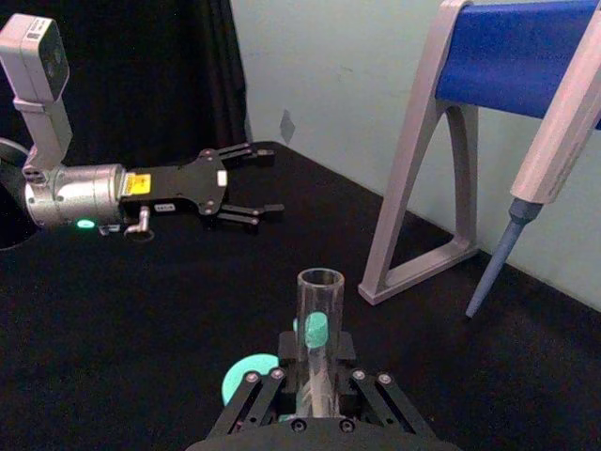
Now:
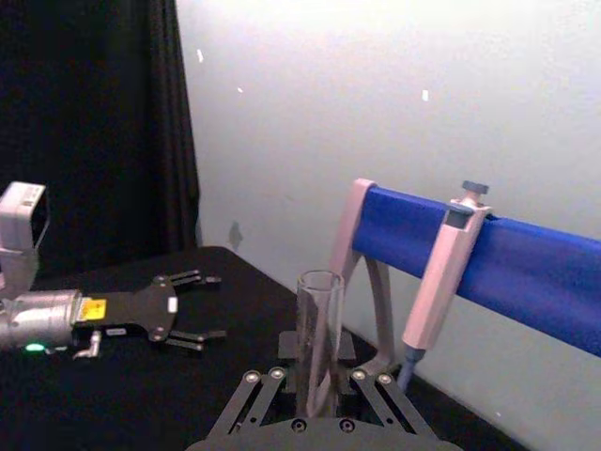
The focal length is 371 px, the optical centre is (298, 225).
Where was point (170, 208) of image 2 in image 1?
[216, 101]
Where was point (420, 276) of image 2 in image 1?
[539, 113]
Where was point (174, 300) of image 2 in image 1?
[223, 173]
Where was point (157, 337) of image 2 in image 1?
[208, 211]
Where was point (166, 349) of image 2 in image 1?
[219, 224]
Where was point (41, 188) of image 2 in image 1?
[48, 22]
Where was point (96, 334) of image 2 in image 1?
[144, 209]
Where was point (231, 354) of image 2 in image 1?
[290, 240]
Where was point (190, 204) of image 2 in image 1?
[236, 96]
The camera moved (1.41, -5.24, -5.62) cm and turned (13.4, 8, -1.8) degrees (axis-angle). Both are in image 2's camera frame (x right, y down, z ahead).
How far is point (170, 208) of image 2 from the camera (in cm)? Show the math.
Match in image 1: (216, 101)
Lens distortion: small
Without the rotation = (216, 101) rotated by (-13.4, -8, 1.8) degrees = (168, 186)
Disparity in y = 186 - 208 = -22 px
Pixels from centre = 186 - 225 = -39 px
Depth = (focal length × move down - pixels from centre × move ahead) / disparity = (371 × (-5.24) - (-39) × (-5.62)) / (-22) = (-1944.04 - 219.18) / (-22) = -2163.22 / (-22) = 98.3 cm
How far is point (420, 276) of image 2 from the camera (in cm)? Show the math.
Match in image 1: (539, 113)
Lens distortion: small
Without the rotation = (539, 113) rotated by (-13.4, -8, 1.8) degrees = (465, 214)
Disparity in y = 214 - 276 = -62 px
Pixels from centre = 214 - 225 = -11 px
Depth = (focal length × move down - pixels from centre × move ahead) / disparity = (371 × (-5.24) - (-11) × (-5.62)) / (-62) = (-1944.04 - 61.82) / (-62) = -2005.86 / (-62) = 32.4 cm
